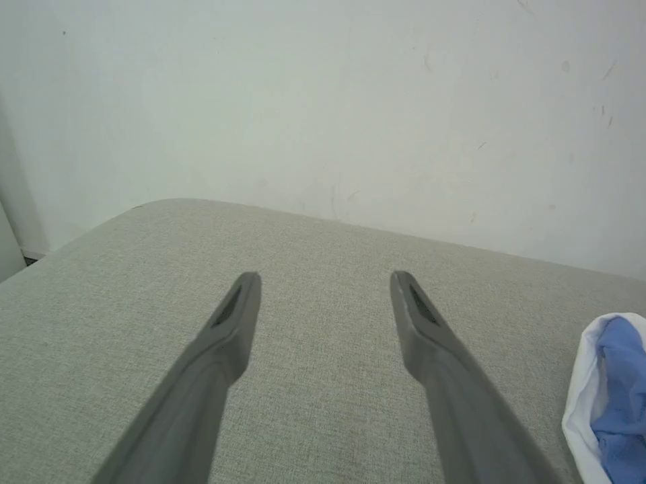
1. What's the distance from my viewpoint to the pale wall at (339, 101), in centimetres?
Approximately 54.2 centimetres
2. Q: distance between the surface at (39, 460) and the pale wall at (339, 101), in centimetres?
Approximately 53.9 centimetres
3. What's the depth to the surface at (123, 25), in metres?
Approximately 0.545 metres
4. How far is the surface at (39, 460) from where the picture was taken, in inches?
Approximately 7.4 inches
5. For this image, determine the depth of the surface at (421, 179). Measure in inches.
Approximately 22.9 inches
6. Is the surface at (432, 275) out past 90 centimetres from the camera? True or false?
False
